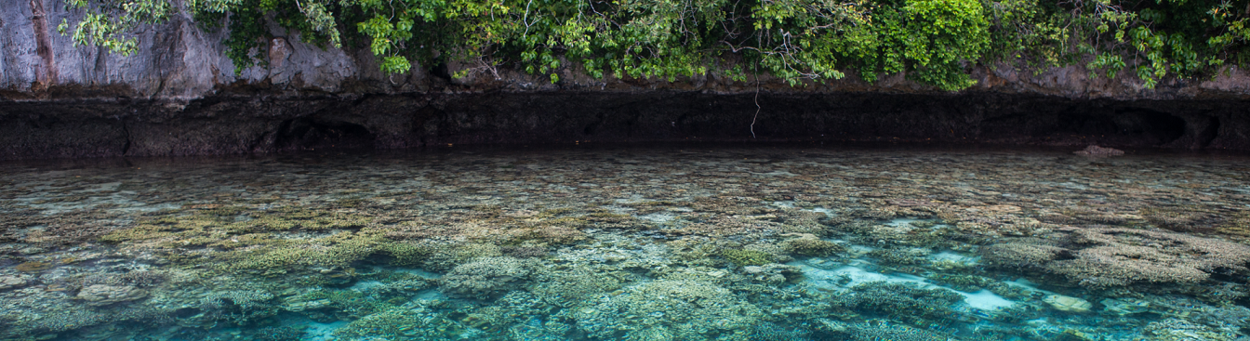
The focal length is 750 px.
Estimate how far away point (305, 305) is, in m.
3.229
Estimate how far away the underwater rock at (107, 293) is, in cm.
334.6
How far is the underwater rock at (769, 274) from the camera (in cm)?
375.2
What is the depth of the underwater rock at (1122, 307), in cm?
320.7
